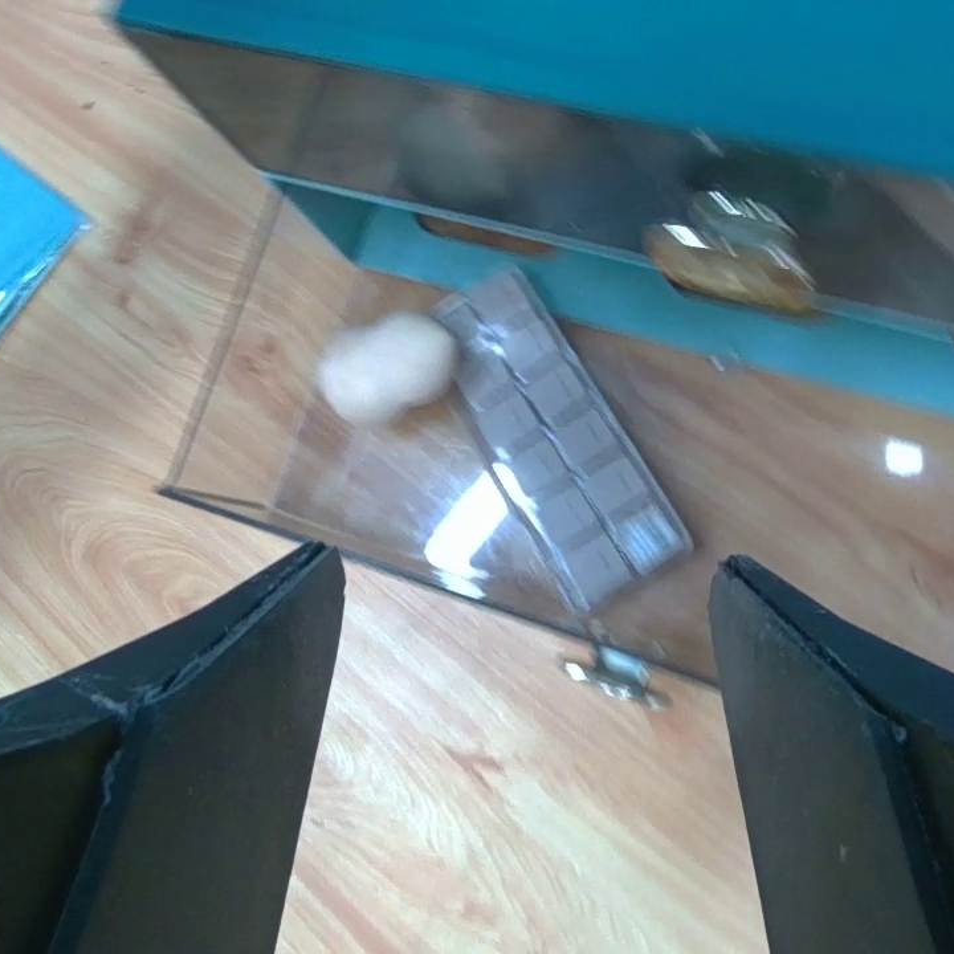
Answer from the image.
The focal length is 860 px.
Input: Raising the minimum range of a depth filter until one of the teal lid at (802, 81) or the flat palette at (563, 448) is dropped, which goes first?
Output: The teal lid.
Input: If a grayscale depth render shows close things white and distant things black, which would be whiter, the teal lid at (802, 81) or the flat palette at (563, 448)?
Output: The teal lid.
Input: Which direction, left or right, in the image should the teal lid at (802, 81) be carried to place it onto the flat palette at (563, 448)?
Output: Left.
Input: If a robot asked for the item further left, in the camera's view, chose wrongly, which did it take, the teal lid at (802, 81) or the flat palette at (563, 448)?
Output: The teal lid.
